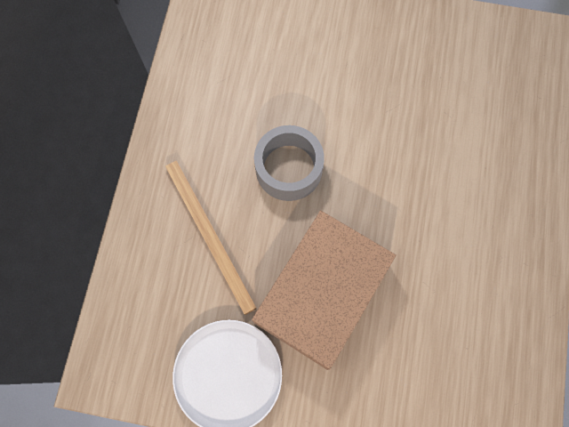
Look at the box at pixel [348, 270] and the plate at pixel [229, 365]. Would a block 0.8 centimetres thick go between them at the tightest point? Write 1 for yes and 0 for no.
0

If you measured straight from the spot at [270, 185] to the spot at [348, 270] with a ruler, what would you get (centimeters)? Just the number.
16.2

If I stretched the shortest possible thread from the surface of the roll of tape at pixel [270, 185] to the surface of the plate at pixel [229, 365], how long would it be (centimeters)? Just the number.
18.7

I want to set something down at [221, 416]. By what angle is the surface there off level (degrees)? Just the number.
0

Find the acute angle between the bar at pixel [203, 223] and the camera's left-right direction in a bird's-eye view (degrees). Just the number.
61

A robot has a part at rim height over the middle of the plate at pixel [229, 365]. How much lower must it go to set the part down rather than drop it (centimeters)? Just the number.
1.5

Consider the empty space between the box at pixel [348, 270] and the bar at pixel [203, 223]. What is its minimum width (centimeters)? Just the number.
0.8

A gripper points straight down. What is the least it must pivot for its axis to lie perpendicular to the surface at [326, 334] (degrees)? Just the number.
0

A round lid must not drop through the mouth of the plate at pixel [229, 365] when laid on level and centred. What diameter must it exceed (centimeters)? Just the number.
14.2

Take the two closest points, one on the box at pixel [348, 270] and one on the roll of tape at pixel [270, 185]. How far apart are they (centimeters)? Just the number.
4.2

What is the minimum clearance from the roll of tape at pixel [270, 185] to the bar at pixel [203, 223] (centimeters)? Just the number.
9.1

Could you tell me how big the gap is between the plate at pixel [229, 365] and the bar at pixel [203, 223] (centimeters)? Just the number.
1.1

